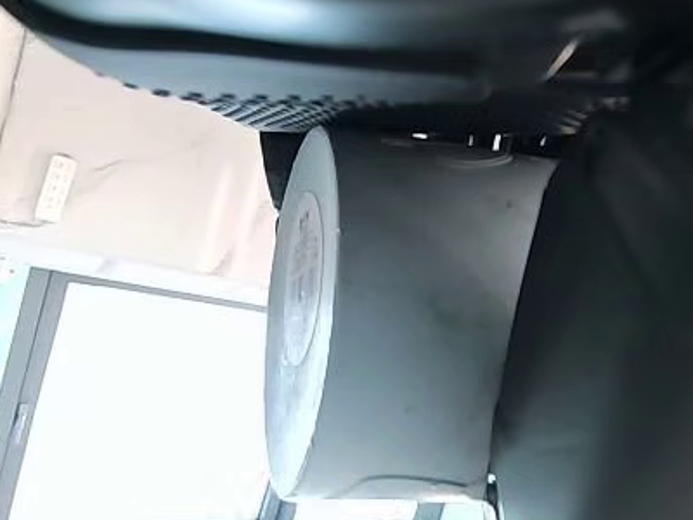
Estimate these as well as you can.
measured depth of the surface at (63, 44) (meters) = 0.06
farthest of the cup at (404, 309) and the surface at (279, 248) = surface at (279, 248)
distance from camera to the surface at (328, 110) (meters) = 0.08
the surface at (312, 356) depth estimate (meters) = 0.07
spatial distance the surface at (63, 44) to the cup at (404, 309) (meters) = 0.05
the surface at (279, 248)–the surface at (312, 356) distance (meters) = 0.03
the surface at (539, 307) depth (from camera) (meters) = 0.06
